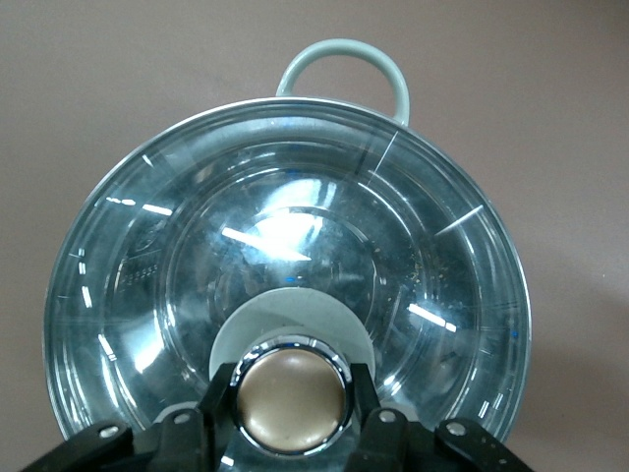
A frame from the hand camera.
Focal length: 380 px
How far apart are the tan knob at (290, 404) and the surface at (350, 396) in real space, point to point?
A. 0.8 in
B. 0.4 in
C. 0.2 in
A. 0.8 in
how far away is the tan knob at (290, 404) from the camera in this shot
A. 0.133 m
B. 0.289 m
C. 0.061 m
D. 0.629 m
A. 0.133 m
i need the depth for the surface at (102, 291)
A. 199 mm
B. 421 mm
A. 199 mm
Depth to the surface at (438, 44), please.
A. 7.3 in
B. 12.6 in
B. 12.6 in
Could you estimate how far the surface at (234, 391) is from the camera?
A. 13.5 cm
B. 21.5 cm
A. 13.5 cm
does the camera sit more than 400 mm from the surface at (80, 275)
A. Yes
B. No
B. No
